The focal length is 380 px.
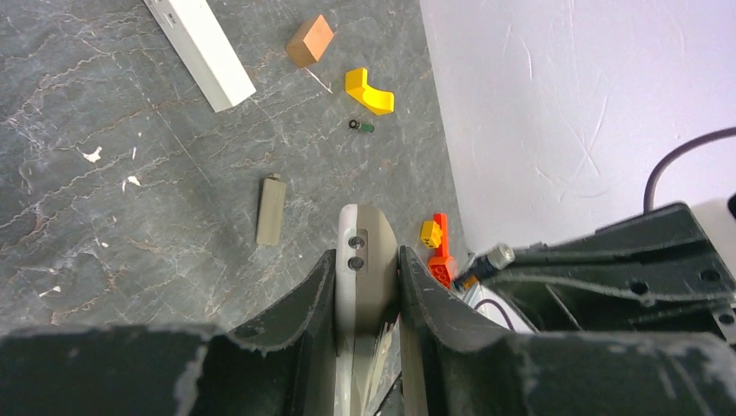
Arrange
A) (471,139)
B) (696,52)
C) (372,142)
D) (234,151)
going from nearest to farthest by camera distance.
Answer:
(234,151) < (372,142) < (696,52) < (471,139)

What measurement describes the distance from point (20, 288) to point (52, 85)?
10.7cm

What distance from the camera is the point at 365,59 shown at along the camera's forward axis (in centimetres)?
48.8

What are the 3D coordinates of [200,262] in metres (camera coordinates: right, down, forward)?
(-0.124, 0.038, 0.267)

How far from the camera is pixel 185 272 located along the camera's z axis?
0.26m

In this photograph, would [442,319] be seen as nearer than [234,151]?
Yes

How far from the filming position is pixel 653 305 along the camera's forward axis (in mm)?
194

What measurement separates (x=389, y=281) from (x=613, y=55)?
2.197 ft

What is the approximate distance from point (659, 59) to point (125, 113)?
2.326 ft

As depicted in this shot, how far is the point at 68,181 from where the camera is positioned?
0.666 feet

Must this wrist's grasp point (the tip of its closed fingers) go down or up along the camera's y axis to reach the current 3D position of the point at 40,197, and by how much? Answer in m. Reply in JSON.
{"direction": "up", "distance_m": 0.025}

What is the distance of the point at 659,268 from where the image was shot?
19.6cm

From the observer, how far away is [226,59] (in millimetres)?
269

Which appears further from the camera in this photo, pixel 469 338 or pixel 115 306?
pixel 115 306

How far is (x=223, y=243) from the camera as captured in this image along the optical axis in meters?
0.28

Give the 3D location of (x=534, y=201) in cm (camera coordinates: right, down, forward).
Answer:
(31.2, -1.5, 72.8)

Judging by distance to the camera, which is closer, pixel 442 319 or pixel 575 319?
pixel 442 319

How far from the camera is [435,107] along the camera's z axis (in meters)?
0.69

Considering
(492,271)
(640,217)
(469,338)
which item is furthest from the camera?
(640,217)

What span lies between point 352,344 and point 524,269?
116 mm

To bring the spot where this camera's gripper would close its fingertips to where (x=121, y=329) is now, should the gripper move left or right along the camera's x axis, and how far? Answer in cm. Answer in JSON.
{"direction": "left", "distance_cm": 2.2}

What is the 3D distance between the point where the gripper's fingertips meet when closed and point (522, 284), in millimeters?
94

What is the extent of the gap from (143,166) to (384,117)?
340 millimetres

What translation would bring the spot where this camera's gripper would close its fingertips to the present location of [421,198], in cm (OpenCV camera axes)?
(7.9, -3.6, 46.0)

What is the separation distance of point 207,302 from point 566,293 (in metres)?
0.23

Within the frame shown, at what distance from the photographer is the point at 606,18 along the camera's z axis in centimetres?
58.8

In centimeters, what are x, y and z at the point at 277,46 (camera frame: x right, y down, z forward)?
(-9.1, -15.2, 34.9)
